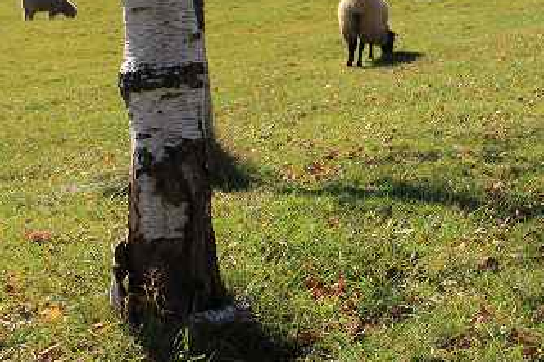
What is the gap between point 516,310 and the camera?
598 centimetres

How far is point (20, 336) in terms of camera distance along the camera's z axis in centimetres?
639

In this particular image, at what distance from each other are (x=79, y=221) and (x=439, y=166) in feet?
12.4

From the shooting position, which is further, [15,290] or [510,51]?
[510,51]

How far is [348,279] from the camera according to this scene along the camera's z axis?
676 centimetres

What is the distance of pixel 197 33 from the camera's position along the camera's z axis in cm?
585

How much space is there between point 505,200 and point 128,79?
143 inches

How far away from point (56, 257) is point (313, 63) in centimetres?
1374

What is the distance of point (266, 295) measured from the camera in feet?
21.7

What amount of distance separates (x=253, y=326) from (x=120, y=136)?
407 inches

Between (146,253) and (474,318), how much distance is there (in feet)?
7.42

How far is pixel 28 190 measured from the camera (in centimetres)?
1219

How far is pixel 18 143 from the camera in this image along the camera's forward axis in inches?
657

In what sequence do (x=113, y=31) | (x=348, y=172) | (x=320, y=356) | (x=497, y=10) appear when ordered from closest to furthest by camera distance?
(x=320, y=356) < (x=348, y=172) < (x=497, y=10) < (x=113, y=31)

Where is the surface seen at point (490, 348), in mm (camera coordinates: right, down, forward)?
(1423, 1082, 5677)

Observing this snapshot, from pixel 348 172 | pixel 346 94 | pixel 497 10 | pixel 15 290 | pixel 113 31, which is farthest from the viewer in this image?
pixel 113 31

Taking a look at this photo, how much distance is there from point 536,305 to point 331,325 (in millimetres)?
1435

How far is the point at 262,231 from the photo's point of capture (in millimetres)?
7761

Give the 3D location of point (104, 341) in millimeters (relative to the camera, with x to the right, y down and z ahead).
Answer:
(-1101, 1056, 6105)

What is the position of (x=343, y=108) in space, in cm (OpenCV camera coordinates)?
(113, -114, 1376)

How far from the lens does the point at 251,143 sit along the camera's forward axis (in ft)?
40.5

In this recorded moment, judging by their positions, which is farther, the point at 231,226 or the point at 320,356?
the point at 231,226

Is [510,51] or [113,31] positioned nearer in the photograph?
[510,51]
